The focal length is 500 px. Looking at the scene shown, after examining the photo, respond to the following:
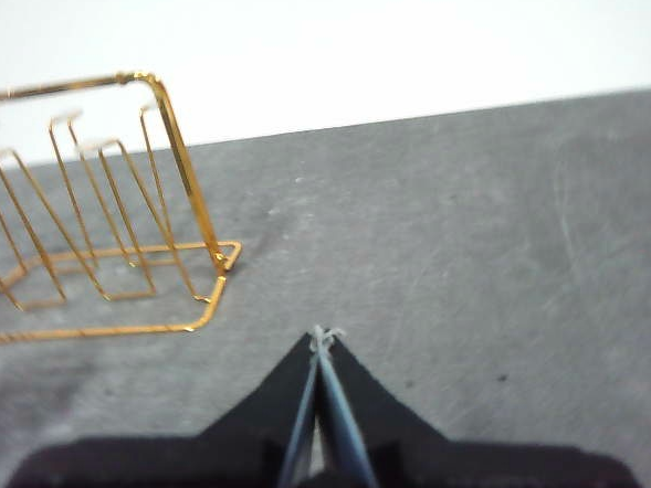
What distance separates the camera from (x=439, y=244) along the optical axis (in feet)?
1.373

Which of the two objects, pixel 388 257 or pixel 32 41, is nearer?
pixel 388 257

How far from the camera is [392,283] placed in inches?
15.03

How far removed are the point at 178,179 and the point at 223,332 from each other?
1.145 feet

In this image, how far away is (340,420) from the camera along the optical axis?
91 mm

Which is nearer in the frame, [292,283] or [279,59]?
[292,283]

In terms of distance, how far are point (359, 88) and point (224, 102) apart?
0.666 feet

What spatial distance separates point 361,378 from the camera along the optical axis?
0.102m

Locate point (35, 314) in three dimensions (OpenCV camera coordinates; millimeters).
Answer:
(-246, 60, 424)

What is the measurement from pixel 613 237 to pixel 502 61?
0.396 metres

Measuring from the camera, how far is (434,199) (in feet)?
1.611

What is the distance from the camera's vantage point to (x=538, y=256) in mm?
381

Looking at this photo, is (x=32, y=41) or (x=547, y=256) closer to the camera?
(x=547, y=256)

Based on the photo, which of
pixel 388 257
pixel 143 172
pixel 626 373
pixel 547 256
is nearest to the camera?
pixel 626 373

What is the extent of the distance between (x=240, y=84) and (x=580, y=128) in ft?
1.513

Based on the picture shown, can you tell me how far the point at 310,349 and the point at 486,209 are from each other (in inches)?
14.90

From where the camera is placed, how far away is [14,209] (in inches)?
25.98

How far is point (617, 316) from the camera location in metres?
0.313

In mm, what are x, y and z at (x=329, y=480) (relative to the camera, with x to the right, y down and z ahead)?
(1, 35, 75)

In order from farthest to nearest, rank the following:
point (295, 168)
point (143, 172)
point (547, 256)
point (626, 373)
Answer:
1. point (143, 172)
2. point (295, 168)
3. point (547, 256)
4. point (626, 373)

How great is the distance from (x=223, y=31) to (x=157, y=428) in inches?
22.82

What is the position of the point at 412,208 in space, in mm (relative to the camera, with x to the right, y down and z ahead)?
(85, -35, 484)

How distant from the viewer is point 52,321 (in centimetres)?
41.0
